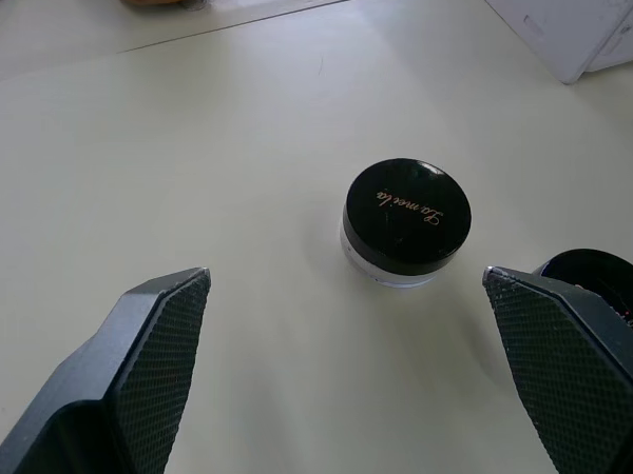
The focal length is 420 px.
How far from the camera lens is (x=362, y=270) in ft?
0.59

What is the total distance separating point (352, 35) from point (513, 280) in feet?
0.75

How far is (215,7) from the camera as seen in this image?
284 millimetres

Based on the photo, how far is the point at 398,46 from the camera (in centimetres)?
26.5

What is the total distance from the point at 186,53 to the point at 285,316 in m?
0.19

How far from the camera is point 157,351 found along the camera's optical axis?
0.07 meters

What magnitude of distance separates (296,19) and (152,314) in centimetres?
26.3

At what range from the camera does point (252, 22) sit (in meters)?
0.28

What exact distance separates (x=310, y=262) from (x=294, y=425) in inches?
2.59

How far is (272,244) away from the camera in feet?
0.61

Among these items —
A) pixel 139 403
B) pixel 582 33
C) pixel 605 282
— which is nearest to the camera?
pixel 139 403

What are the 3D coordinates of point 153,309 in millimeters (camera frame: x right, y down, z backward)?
(-28, 12, -72)

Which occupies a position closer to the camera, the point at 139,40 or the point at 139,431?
the point at 139,431

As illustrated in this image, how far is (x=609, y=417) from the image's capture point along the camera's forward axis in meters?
0.06

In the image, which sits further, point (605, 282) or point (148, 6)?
point (148, 6)

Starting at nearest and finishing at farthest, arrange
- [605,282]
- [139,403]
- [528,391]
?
1. [139,403]
2. [528,391]
3. [605,282]

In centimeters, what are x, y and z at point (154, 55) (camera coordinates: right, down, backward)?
(-10.2, -11.5, -26.0)

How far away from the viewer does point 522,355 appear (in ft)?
0.28

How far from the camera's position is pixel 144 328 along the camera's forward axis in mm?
67

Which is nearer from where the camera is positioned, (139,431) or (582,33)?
(139,431)

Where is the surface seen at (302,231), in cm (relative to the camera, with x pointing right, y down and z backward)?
(-0.7, -0.3, -19.0)

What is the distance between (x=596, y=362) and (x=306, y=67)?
0.759 feet

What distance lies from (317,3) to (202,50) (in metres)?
0.09
